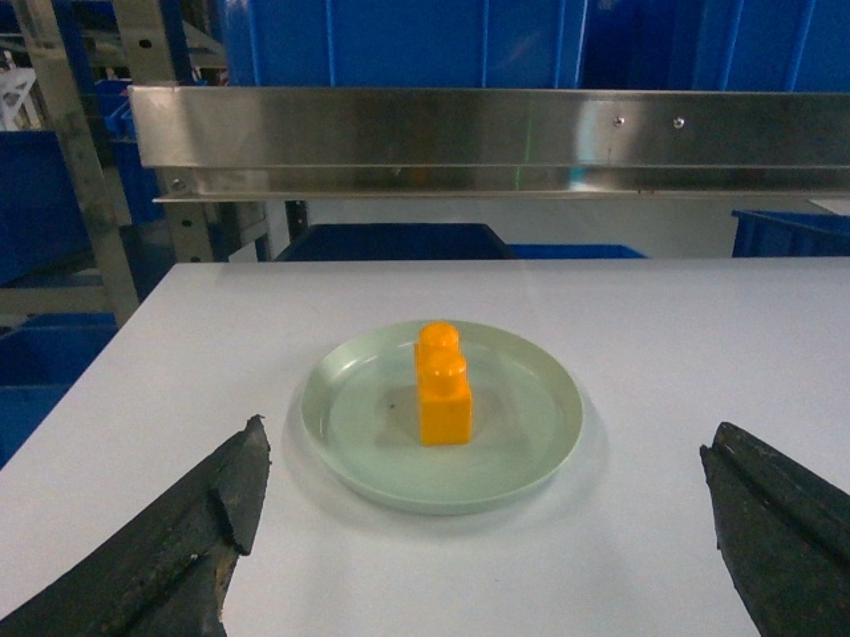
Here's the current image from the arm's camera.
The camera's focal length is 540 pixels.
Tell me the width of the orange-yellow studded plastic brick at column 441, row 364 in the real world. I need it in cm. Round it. 3
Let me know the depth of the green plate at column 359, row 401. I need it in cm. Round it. 36
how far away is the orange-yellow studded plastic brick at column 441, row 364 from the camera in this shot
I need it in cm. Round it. 31
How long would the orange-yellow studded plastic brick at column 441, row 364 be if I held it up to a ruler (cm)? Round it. 7
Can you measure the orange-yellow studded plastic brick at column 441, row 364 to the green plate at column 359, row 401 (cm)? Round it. 8
